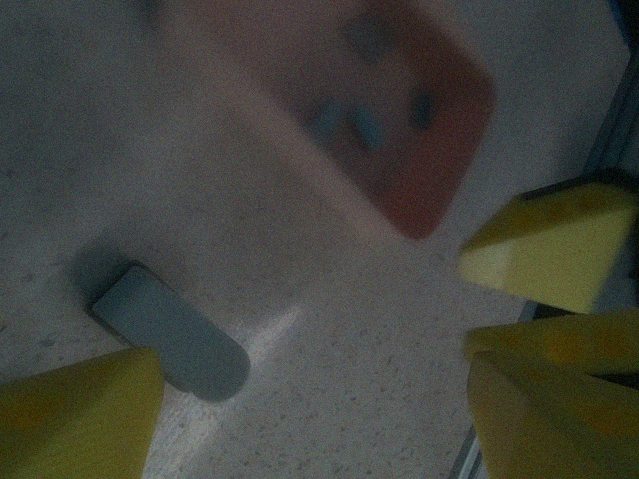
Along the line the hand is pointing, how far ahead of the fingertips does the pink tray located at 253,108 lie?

5 in

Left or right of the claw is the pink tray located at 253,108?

left

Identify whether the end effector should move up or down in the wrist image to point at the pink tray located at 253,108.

up

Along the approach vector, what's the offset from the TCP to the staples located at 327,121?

7 in

